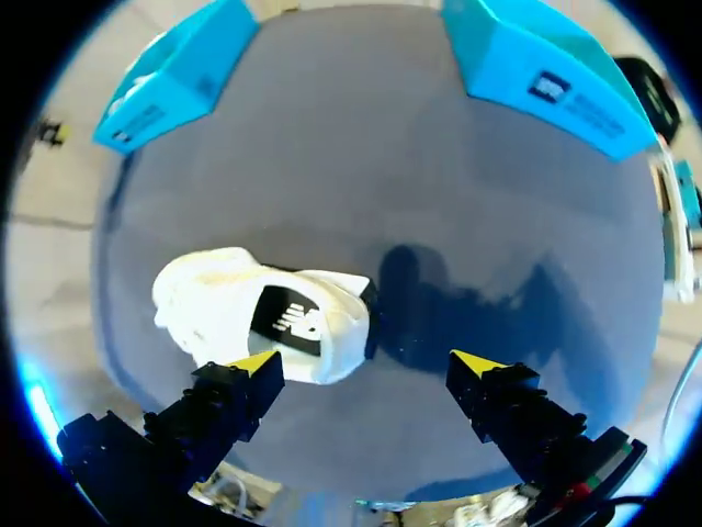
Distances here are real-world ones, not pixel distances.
Pixel (238,109) lies at a distance from pixel (313,78) of about 125 mm.
Pixel (498,213) lies at a distance from pixel (297,222) of about 231 mm.
Pixel (182,349) lies at a distance from pixel (351,77) of about 481 mm.
The distance from the camera to pixel (351,77) is 240 mm.
